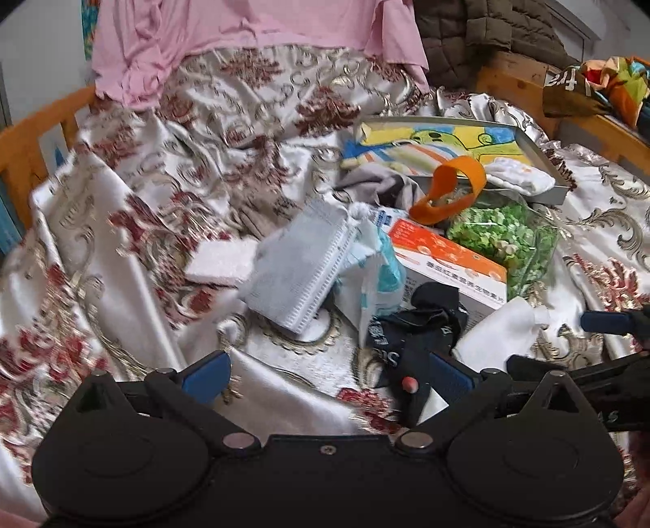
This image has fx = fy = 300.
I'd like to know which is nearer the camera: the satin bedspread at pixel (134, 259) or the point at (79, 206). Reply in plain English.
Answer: For the satin bedspread at pixel (134, 259) versus the point at (79, 206), closer to the camera is the satin bedspread at pixel (134, 259).
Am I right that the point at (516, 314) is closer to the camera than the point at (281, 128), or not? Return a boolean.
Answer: true
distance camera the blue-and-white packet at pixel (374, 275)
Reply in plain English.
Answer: The blue-and-white packet at pixel (374, 275) sits 191 millimeters from the camera.
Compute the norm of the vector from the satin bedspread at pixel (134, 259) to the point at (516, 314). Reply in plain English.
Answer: From the satin bedspread at pixel (134, 259) to the point at (516, 314) it is 309 millimeters.
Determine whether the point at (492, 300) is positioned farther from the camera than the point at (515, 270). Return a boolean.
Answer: false
